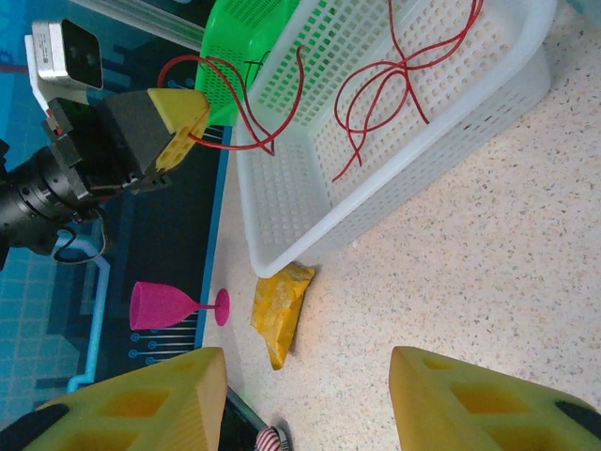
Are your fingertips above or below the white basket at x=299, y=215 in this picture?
below
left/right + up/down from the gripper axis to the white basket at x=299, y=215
7 mm to the left / 119 mm down
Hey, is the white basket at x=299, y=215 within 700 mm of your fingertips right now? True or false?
true
